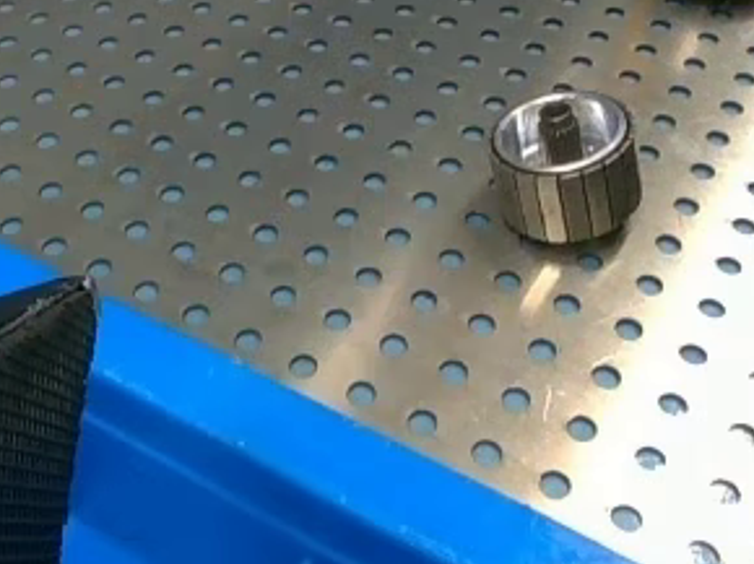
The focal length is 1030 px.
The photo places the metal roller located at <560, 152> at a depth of 10.0 inches.
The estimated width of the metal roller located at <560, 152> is 1.3 inches.
